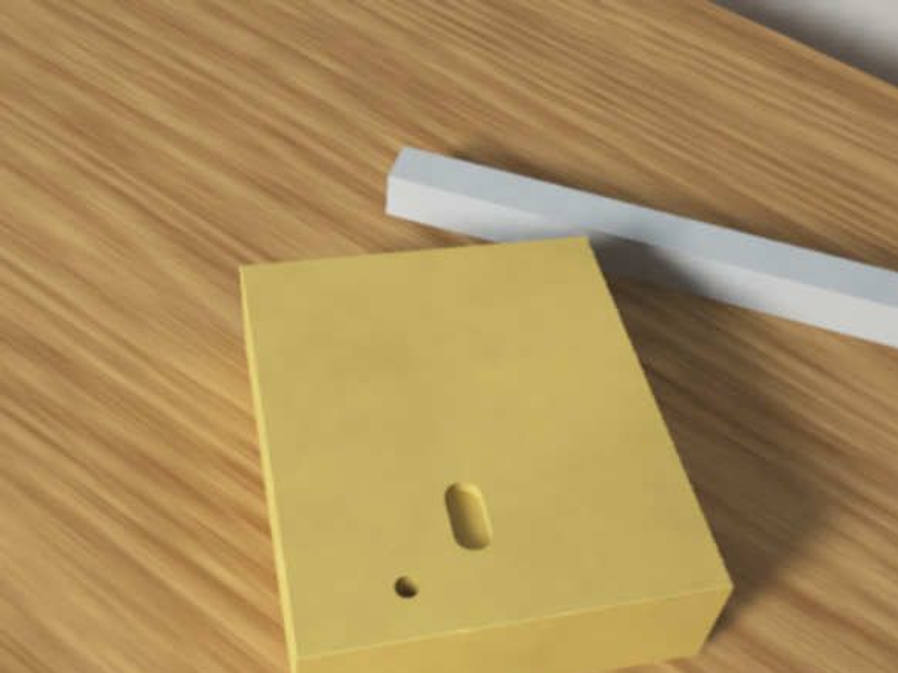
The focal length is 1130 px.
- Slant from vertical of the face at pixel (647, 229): 90°
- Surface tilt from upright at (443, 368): 90°
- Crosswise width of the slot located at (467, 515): 12 millimeters
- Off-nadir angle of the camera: 43°
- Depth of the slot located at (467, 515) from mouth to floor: 5 millimeters
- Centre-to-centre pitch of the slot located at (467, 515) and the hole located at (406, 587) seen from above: 30 millimeters
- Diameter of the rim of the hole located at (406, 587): 7 millimeters
